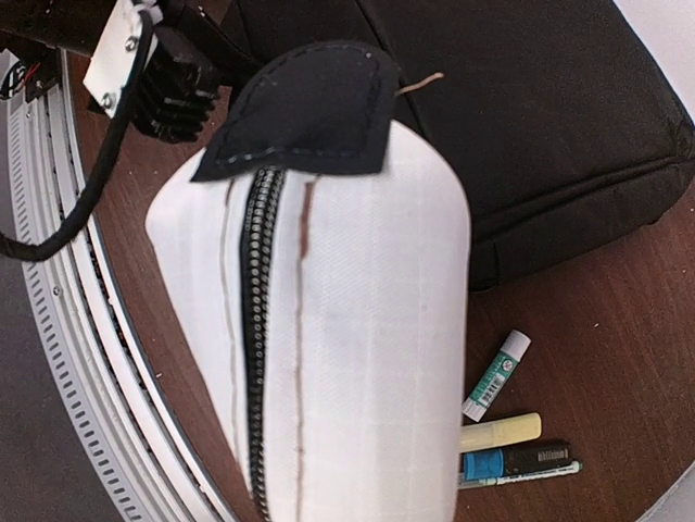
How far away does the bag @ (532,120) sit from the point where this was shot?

0.254 m

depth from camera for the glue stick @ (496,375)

0.275 m

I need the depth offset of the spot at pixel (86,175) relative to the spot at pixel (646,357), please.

0.046 m

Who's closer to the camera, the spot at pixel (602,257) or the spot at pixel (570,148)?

The spot at pixel (570,148)

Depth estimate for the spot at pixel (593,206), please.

0.247 m

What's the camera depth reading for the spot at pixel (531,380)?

0.290 m

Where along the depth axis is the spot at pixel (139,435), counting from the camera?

0.289 m

